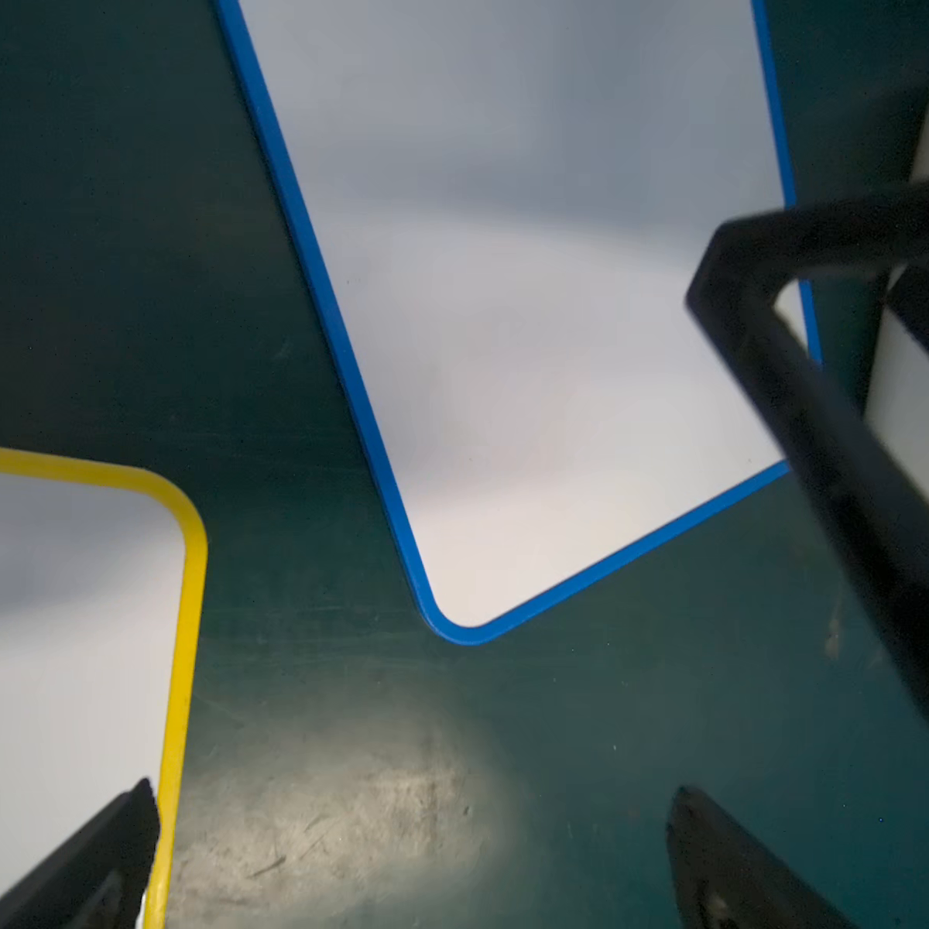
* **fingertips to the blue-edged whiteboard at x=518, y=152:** 0.178 meters.
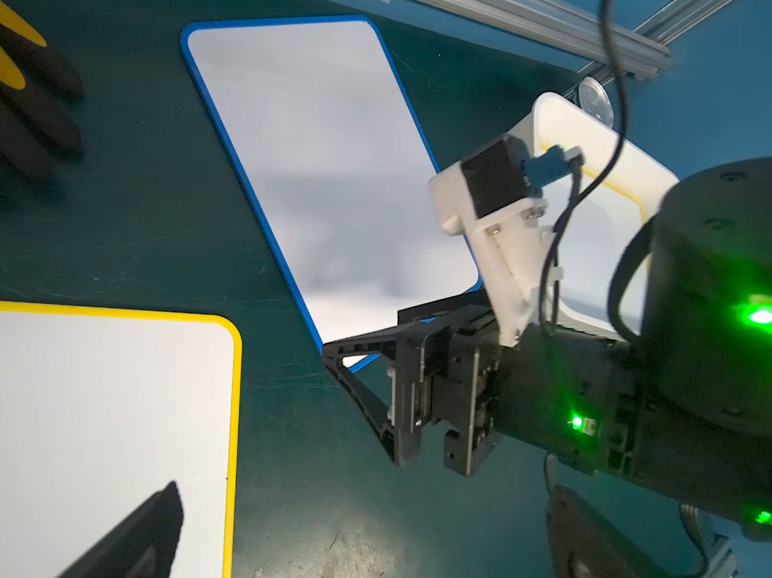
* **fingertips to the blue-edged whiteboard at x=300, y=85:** 0.326 meters.
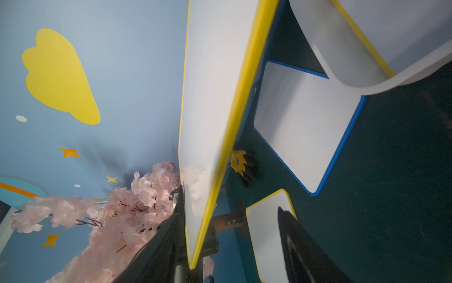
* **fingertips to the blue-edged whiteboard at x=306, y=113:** 0.300 meters.
